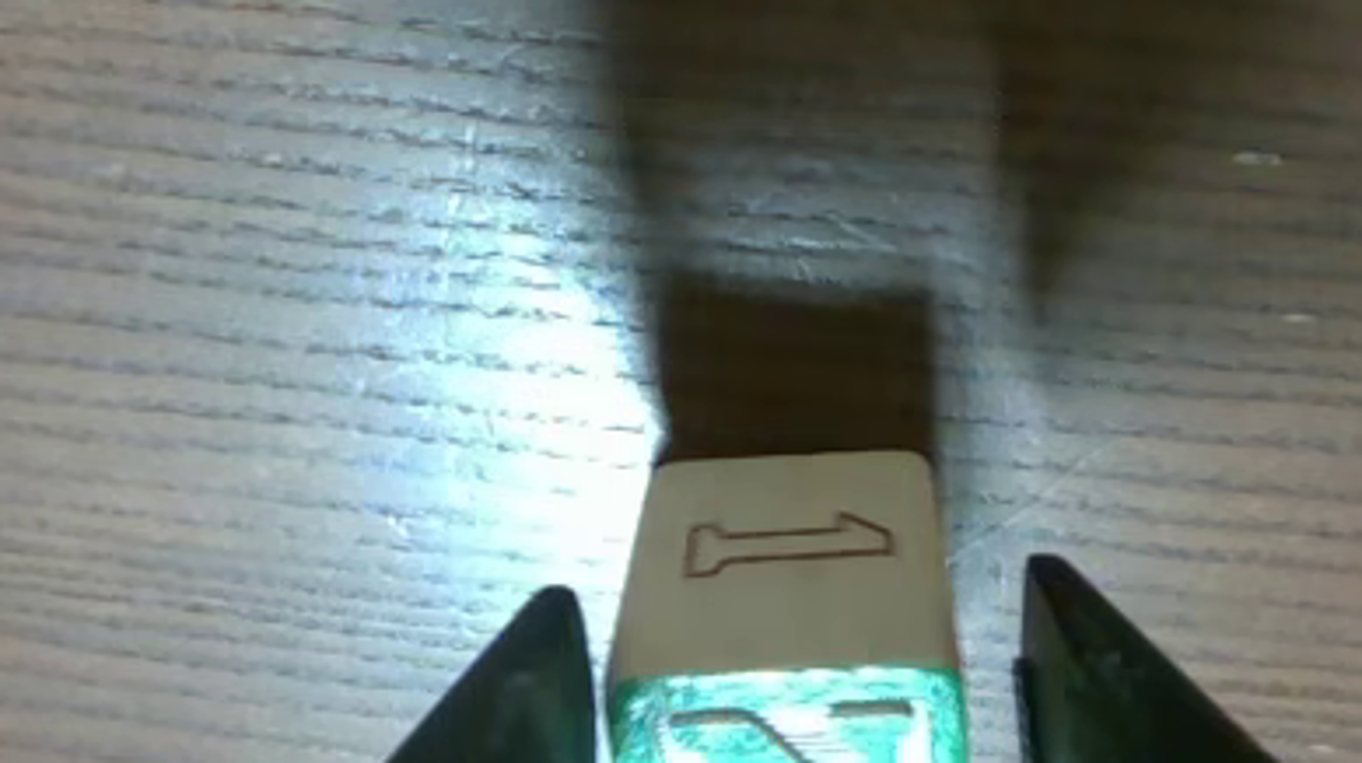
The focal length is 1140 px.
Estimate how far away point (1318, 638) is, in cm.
12.6
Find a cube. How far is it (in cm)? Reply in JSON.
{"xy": [789, 666], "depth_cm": 9.0}
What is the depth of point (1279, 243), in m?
0.107
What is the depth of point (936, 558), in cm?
10.1
